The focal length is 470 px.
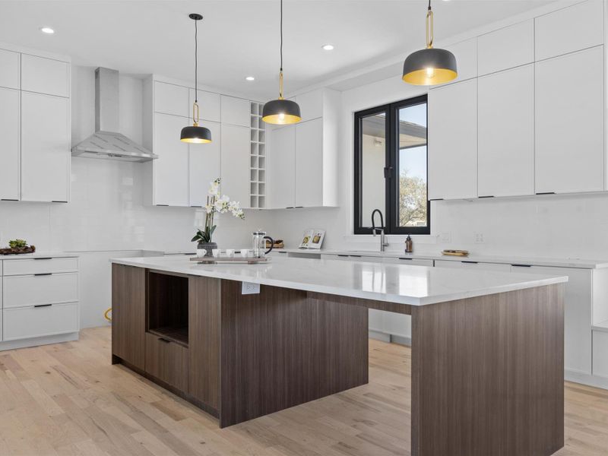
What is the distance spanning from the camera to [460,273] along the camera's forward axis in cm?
248

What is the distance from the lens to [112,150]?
511cm

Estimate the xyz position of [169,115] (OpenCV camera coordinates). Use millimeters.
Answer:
(-1633, -1368, 5744)

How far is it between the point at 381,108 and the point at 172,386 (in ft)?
12.9

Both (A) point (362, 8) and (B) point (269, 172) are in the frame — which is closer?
(A) point (362, 8)

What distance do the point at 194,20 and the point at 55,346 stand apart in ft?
11.0

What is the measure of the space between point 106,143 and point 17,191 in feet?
3.26

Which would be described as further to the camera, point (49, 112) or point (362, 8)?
point (49, 112)

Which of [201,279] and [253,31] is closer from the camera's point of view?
[201,279]

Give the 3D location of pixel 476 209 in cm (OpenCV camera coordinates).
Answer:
(168, -18, 453)

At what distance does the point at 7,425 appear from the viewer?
2.72m

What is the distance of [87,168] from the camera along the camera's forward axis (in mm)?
5521

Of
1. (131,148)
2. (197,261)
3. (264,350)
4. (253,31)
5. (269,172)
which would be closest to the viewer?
(264,350)

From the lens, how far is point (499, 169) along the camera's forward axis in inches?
160

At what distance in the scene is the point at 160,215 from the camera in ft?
19.8

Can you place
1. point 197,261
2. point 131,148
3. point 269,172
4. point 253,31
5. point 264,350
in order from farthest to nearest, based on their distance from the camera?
point 269,172
point 131,148
point 253,31
point 197,261
point 264,350

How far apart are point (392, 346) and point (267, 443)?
7.73 feet

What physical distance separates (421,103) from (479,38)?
42.7 inches

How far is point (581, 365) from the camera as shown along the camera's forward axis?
11.1ft

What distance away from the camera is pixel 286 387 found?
2.93 metres

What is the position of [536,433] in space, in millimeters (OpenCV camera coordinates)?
(1104, 974, 2198)

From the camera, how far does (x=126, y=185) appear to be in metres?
5.79

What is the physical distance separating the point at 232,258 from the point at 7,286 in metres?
2.55
